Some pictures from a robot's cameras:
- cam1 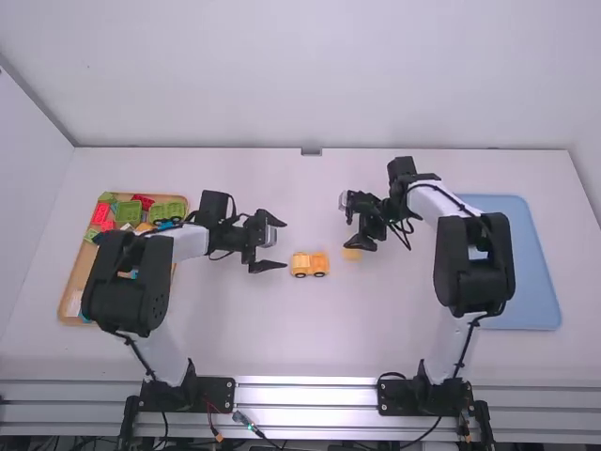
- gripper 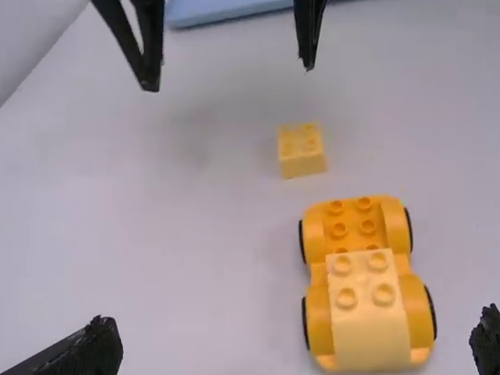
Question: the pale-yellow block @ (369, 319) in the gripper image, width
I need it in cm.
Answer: Just about 3.1 cm.

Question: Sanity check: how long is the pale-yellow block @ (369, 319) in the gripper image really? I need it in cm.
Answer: I'd guess 5.3 cm.

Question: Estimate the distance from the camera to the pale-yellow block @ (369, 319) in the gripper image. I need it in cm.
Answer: 15.1 cm from the camera.

